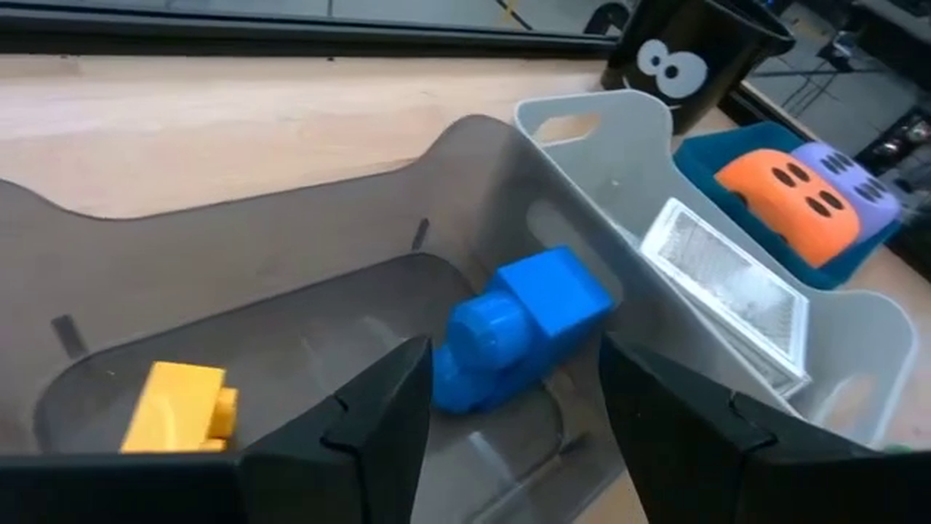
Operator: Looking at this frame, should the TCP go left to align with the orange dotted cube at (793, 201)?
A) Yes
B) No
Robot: B
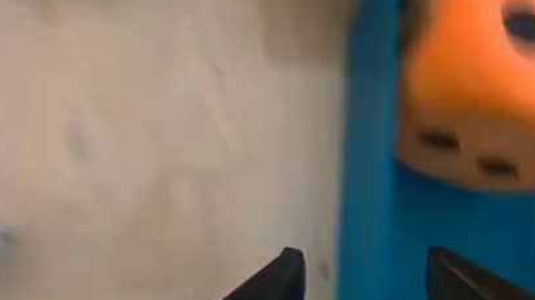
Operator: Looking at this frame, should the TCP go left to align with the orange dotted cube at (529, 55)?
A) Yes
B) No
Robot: B
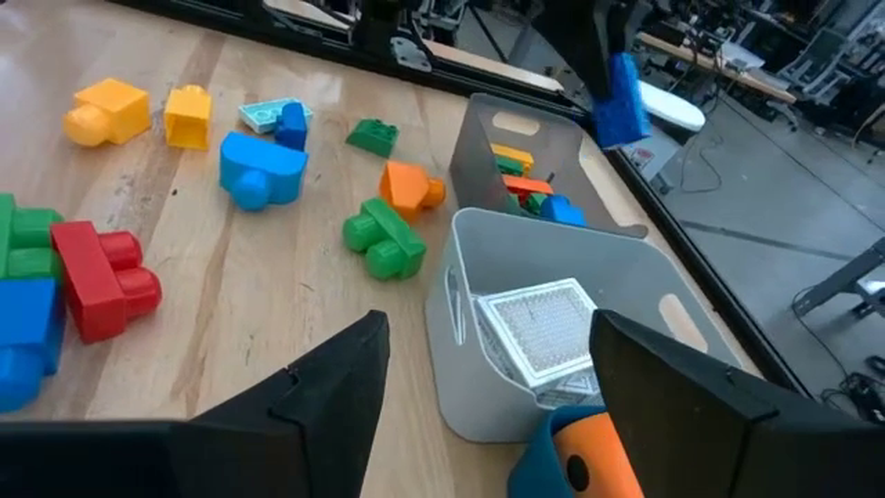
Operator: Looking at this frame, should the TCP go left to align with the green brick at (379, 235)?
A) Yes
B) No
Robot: A
